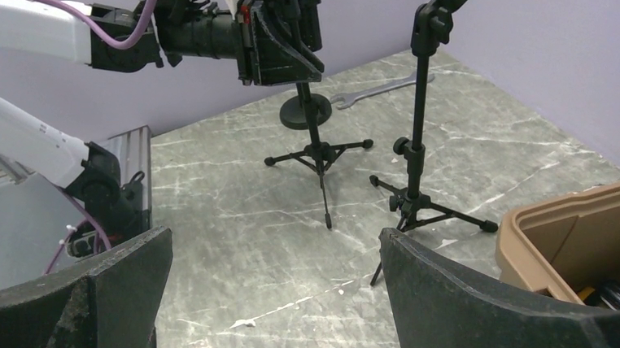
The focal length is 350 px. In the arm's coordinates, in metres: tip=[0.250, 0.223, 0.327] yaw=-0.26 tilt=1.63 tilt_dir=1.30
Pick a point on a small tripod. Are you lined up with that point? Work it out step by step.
Small tripod: at (433, 23)
Spot straight below the gripper: below the picture
Offset right in the picture ≈ 0.123 m
Offset up in the picture ≈ 0.204 m
Picture right, in the arm's axes = (cos(yaw), sin(yaw)) = (cos(-0.26), sin(-0.26)) = (0.966, -0.257)
Picture up, in the arm's axes = (-sin(yaw), cos(yaw)) = (0.257, 0.966)
Move = offset right × picture right + offset up × picture up = 0.123 × (0.966, -0.257) + 0.204 × (0.257, 0.966) = (0.171, 0.165) m
Goal = tip + move = (0.250, 0.223) + (0.171, 0.165) = (0.421, 0.388) m
Distance to move = √(0.171² + 0.165²) = 0.238 m
Lined up (within 0.02 m)? 0.238 ≥ 0.02, so no
